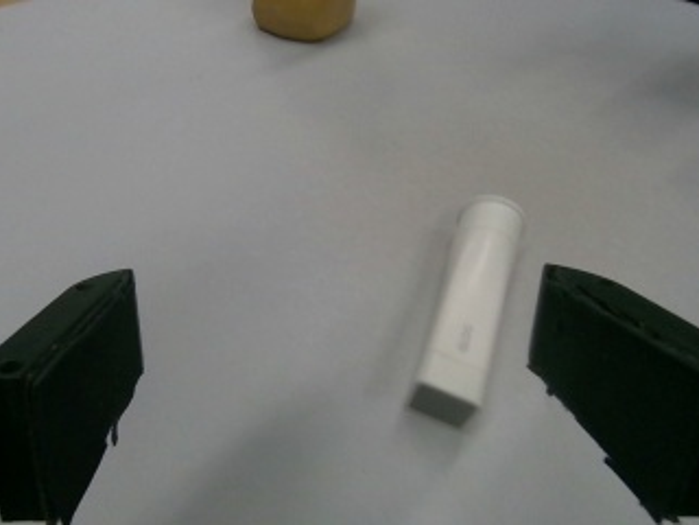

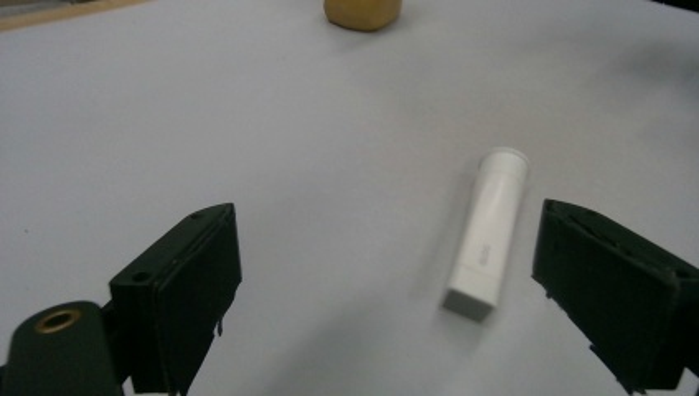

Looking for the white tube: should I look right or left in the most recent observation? Right.
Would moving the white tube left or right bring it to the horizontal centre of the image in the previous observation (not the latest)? Left.
